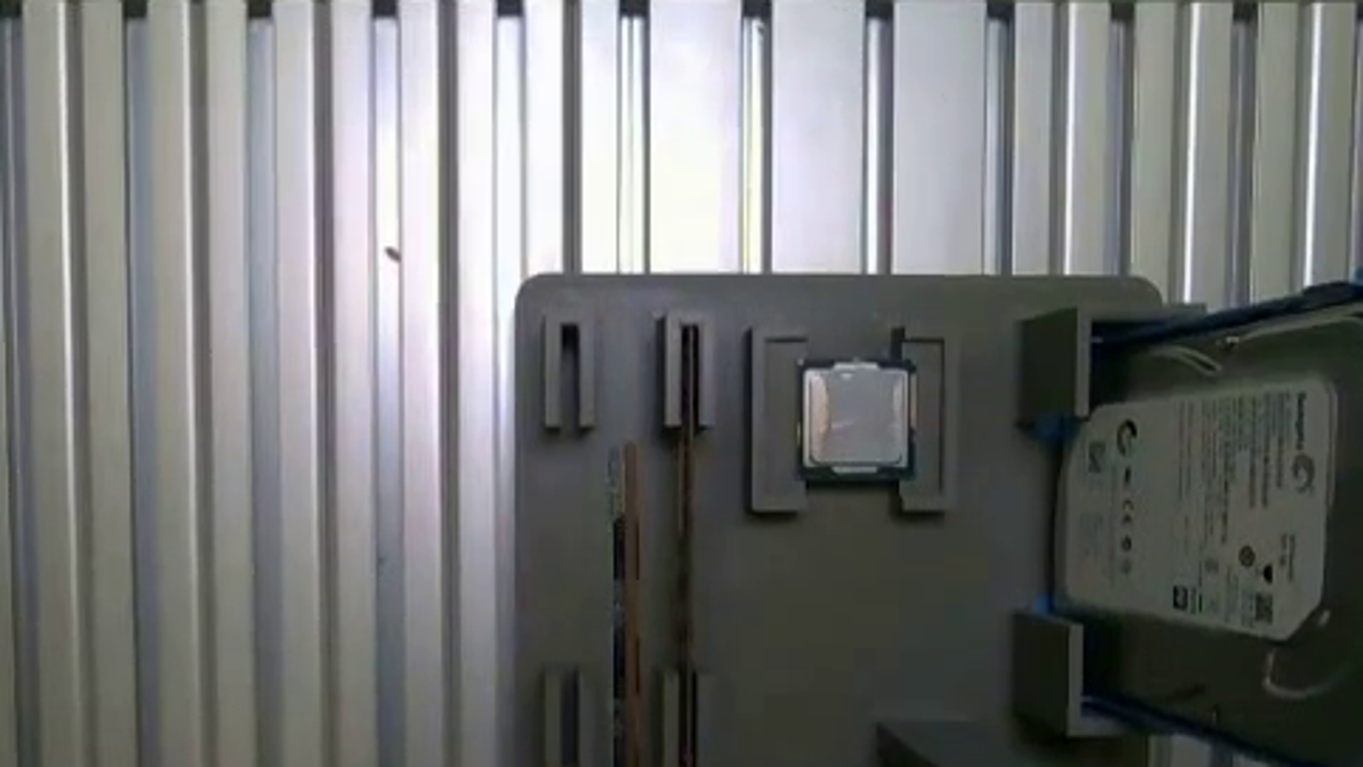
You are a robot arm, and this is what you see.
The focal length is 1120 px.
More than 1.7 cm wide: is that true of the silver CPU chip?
Yes.
